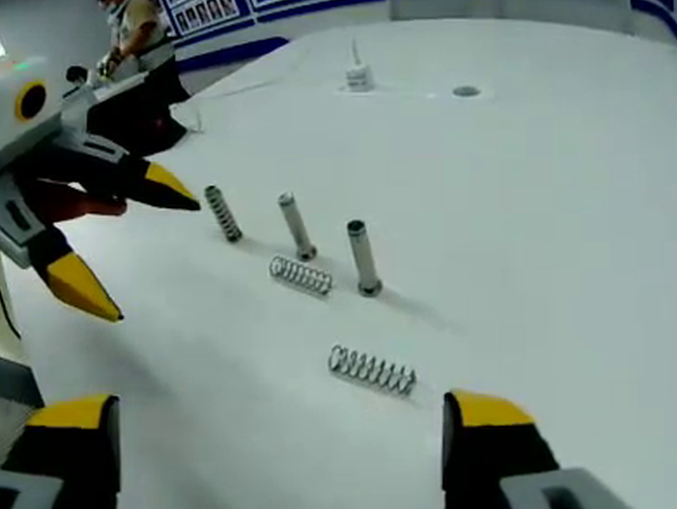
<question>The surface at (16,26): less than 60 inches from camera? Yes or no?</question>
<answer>no</answer>
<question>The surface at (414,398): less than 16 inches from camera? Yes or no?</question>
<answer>yes</answer>
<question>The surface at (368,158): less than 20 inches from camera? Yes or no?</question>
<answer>yes</answer>
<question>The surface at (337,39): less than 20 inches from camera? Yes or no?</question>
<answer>no</answer>
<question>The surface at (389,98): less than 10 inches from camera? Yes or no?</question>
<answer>no</answer>
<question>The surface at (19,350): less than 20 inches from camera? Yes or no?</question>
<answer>no</answer>
